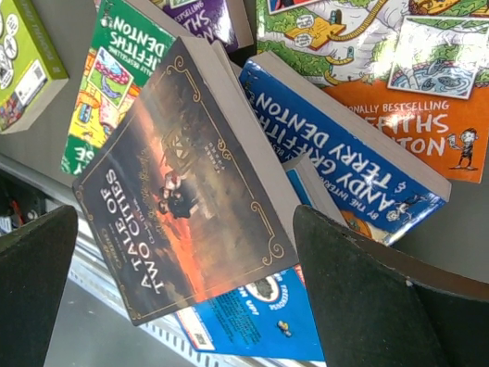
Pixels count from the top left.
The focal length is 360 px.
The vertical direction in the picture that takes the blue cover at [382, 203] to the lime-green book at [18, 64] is up.
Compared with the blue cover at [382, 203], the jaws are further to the left in the image.
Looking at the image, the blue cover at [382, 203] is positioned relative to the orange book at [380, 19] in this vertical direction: down.
